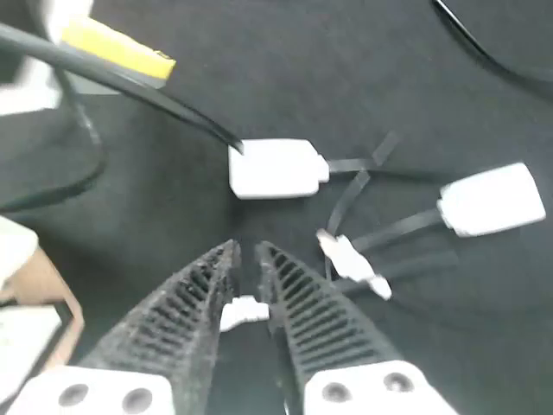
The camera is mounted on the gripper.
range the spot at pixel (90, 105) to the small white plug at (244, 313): 161 millimetres
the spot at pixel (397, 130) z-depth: 258 millimetres
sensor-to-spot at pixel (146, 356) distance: 84 millimetres
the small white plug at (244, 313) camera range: 235 millimetres
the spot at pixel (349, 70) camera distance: 261 millimetres
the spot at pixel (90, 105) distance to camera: 248 millimetres
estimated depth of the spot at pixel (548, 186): 261 millimetres
